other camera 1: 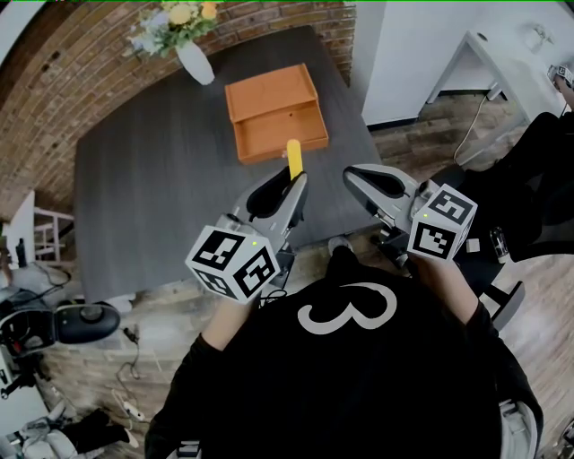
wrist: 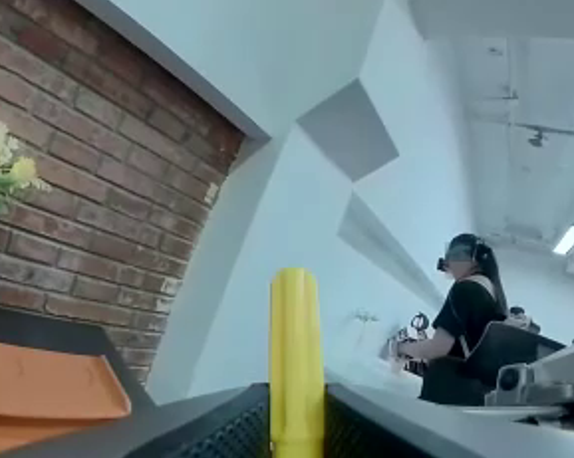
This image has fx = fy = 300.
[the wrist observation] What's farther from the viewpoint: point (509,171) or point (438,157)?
point (509,171)
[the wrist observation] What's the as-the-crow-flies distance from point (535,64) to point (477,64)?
0.45 m
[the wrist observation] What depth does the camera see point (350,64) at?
0.77 m
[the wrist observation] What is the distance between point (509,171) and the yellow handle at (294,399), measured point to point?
3.96 m
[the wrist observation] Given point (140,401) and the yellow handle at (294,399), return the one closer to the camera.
the yellow handle at (294,399)
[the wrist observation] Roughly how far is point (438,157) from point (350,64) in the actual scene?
1.58 m
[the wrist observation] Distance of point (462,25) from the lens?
0.90 m
